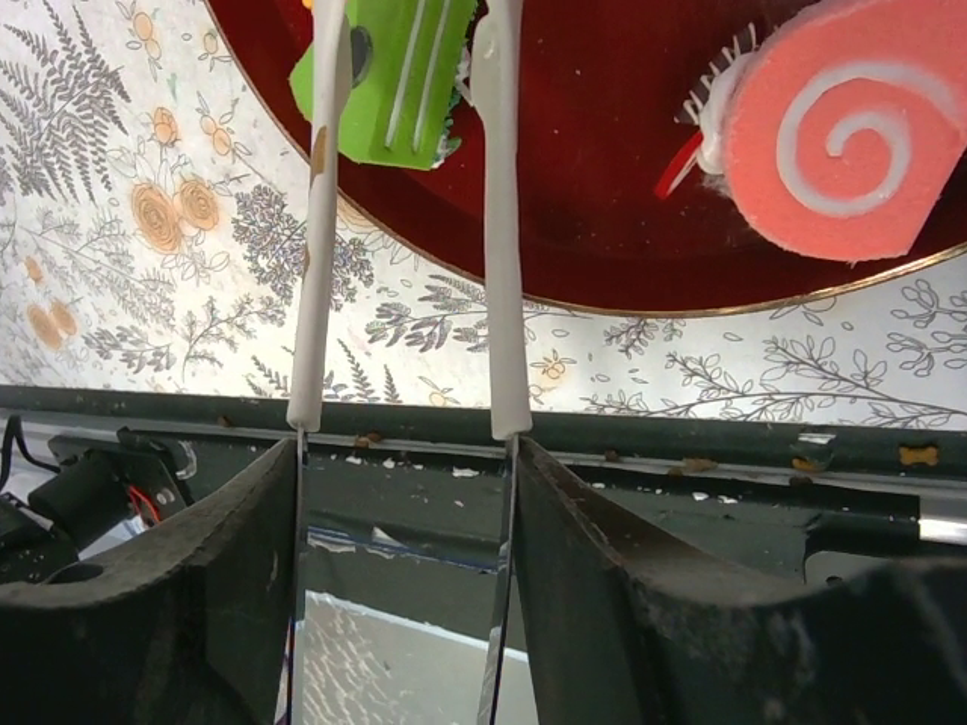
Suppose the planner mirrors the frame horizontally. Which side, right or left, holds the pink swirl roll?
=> left
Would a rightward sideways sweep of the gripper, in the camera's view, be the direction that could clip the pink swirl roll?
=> yes
